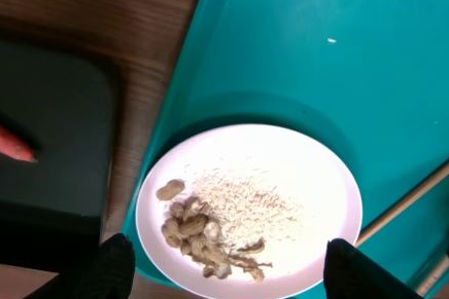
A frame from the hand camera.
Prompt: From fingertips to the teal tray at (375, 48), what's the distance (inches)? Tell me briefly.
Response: It measures 7.8 inches.

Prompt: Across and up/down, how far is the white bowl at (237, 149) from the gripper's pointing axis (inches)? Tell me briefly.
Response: The gripper should go 0.2 inches right and 2.2 inches down.

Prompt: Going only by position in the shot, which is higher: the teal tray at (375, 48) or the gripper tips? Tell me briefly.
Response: The teal tray at (375, 48) is higher in the shot.

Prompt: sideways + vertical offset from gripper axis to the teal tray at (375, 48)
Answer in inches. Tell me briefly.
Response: Shift 4.0 inches right and 0.9 inches up.

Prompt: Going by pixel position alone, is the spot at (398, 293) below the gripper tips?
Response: Yes.

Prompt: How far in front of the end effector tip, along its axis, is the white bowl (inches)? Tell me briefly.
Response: About 6.3 inches, forward only.

